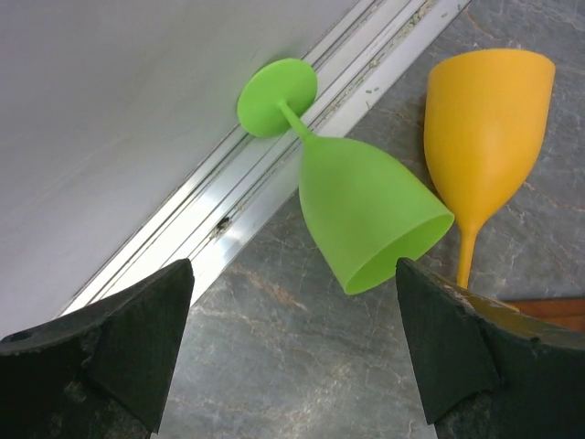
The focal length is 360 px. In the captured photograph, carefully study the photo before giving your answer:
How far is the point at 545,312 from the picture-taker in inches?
11.42

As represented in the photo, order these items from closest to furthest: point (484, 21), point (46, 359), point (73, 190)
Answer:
point (46, 359), point (73, 190), point (484, 21)

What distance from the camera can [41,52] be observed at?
0.104 metres

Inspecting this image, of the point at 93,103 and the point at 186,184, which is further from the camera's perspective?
the point at 186,184

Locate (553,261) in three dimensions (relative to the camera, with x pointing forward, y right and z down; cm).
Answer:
(30.5, 22.1, 3.6)

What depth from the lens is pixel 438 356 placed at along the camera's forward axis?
0.340 feet

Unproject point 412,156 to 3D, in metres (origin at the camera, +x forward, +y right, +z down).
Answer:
(0.294, 0.095, -0.051)

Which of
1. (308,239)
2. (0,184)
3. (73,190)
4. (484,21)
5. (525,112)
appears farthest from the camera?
(484,21)

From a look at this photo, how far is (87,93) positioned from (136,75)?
0.077ft

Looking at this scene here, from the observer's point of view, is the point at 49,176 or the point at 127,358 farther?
the point at 49,176

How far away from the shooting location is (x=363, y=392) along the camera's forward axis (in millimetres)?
284

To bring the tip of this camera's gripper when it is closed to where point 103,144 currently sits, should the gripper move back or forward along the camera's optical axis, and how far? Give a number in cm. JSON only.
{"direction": "forward", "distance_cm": 1.9}

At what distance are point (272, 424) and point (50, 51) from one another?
276mm

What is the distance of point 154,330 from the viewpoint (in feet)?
0.355

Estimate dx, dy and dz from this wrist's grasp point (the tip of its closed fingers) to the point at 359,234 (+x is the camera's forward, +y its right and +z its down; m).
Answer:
(0.052, 0.037, -0.010)

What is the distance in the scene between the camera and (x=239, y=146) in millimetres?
322

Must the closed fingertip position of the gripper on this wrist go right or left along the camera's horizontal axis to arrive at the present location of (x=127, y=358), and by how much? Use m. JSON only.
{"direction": "left", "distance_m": 0.042}

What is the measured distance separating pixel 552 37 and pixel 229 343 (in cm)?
37.9

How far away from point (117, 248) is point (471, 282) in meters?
0.305

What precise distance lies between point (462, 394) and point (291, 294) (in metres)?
0.198

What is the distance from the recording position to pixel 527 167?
24.1 cm

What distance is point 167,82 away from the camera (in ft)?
0.571

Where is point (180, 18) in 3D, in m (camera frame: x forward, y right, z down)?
(0.145, -0.048, -0.082)

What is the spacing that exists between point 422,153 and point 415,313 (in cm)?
20.3

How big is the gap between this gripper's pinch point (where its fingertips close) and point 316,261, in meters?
0.136

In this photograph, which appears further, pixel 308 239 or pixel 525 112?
pixel 308 239

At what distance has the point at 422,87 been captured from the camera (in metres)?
0.298
